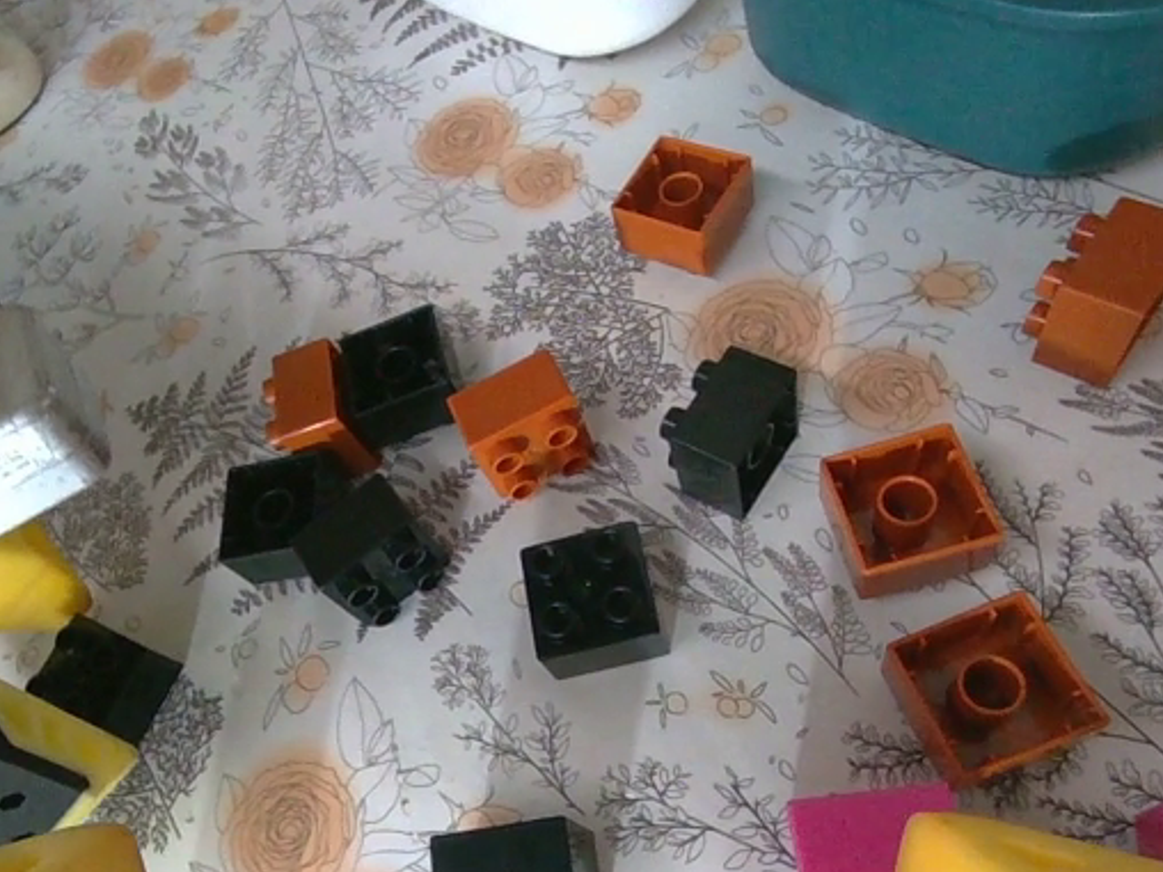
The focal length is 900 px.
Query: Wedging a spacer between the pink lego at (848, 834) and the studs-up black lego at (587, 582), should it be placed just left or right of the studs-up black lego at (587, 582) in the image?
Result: Right.
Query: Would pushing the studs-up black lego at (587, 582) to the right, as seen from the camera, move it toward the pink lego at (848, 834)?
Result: Yes.
